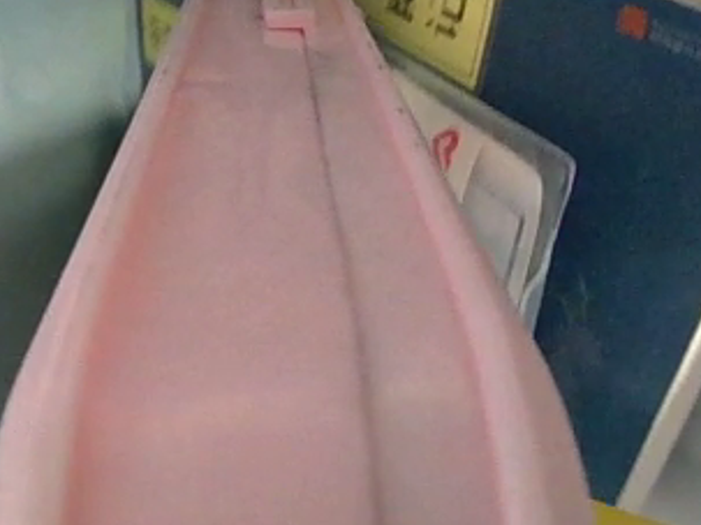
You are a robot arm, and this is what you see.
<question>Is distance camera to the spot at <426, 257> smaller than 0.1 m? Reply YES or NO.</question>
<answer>YES</answer>
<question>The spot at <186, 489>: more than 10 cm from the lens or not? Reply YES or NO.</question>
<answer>NO</answer>
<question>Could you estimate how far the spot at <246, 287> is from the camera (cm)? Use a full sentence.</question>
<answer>The spot at <246, 287> sits 7.5 cm from the camera.</answer>
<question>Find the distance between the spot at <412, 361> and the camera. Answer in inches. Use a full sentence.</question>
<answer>The distance from the camera to the spot at <412, 361> is 2.7 in.</answer>
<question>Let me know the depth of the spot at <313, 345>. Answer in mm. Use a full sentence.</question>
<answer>The estimated depth of the spot at <313, 345> from the camera is 70 mm.</answer>
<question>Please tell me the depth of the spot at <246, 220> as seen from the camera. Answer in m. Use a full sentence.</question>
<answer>The spot at <246, 220> appears at a camera distance of 0.083 m.</answer>
